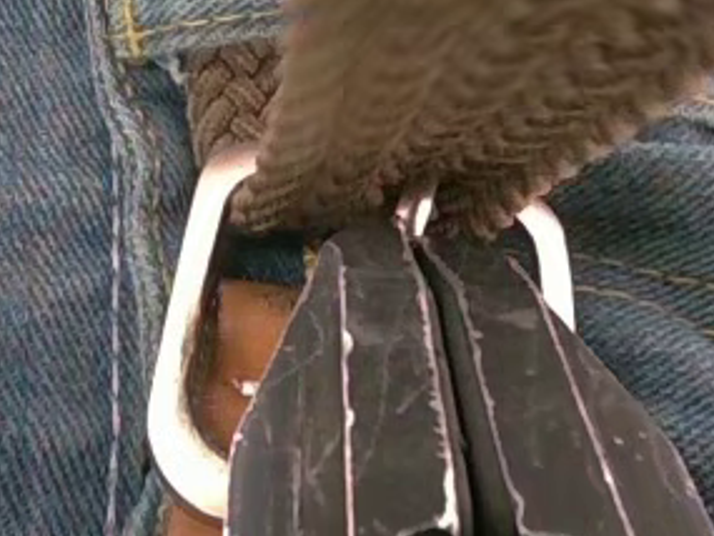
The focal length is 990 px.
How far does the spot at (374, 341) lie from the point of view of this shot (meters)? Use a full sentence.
Seen from the camera, the spot at (374, 341) lies at a depth of 0.071 meters.
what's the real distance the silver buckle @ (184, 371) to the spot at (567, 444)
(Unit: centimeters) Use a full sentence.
The distance separating the silver buckle @ (184, 371) and the spot at (567, 444) is roughly 3.8 centimeters.
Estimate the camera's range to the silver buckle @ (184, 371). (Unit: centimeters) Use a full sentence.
The camera is separated from the silver buckle @ (184, 371) by 9.0 centimeters.
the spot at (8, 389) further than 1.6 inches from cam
yes
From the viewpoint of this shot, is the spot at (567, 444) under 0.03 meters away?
no
